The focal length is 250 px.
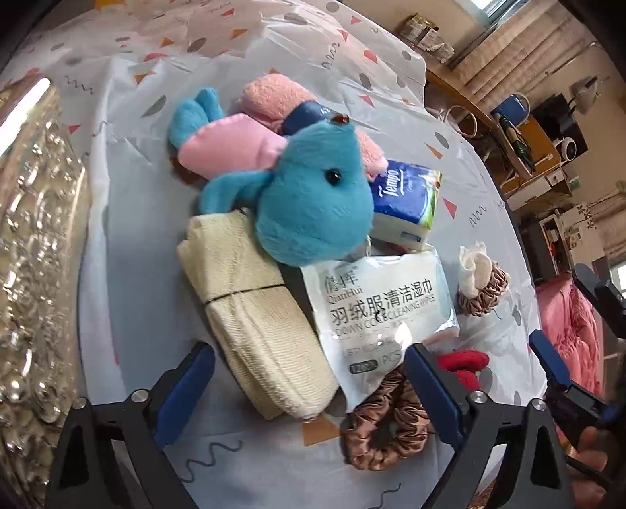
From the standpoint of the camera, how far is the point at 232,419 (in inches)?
3.88

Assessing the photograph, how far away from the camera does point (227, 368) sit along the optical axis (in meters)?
0.11

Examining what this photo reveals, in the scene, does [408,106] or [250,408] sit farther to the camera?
[408,106]

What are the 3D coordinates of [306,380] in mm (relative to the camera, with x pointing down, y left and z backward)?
(57, 3, -101)

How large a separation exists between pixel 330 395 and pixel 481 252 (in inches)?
5.79

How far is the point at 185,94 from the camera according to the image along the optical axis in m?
0.14

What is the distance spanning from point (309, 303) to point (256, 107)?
147 millimetres

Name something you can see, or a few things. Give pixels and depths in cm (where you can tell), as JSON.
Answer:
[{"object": "patterned tablecloth", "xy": [133, 275], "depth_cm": 10.6}, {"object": "folded cream cloth", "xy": [252, 314], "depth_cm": 10.4}, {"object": "silver embossed tray", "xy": [29, 275]}]

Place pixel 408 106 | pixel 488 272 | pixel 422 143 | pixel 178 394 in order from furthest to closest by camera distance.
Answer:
pixel 408 106 > pixel 422 143 > pixel 488 272 > pixel 178 394

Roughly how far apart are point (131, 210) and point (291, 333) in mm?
120

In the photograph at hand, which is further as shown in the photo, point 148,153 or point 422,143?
point 422,143

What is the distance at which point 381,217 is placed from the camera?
154 mm

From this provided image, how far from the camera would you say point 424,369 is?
8.7 centimetres

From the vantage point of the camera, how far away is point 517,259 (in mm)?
299

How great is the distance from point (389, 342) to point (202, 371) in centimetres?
9.3

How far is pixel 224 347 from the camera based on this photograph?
0.10 metres

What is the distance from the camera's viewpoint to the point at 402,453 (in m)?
0.10

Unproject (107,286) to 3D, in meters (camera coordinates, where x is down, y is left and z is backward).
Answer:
(0.015, 0.112, -0.097)
